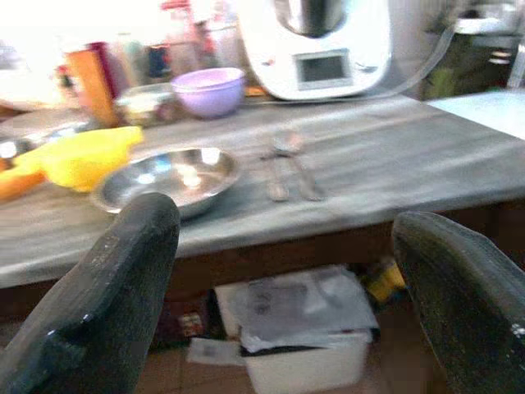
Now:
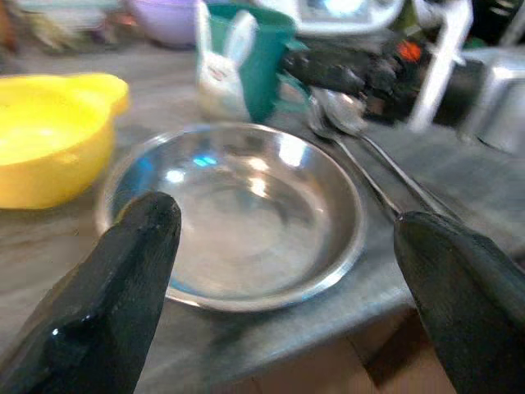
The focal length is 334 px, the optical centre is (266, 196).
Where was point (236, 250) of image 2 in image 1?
hidden
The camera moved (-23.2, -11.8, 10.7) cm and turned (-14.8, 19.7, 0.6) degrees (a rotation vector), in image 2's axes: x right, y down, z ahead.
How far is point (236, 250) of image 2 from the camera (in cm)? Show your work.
In image 1: hidden, so can't triangulate
Depth by eye ≈ 20.5 cm
